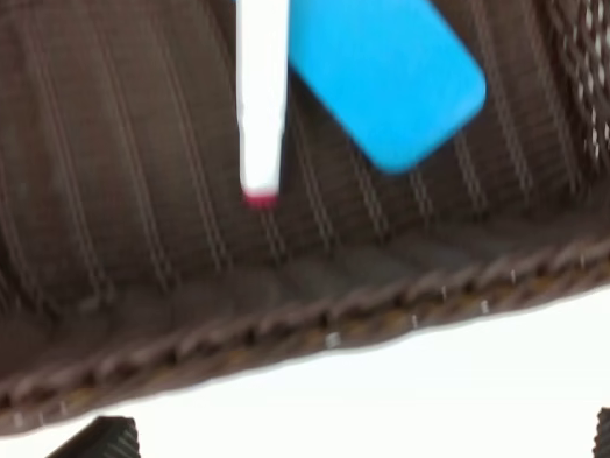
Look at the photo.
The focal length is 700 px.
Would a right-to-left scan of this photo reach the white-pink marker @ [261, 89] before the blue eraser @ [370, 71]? no
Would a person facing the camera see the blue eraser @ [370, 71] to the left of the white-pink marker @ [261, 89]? yes
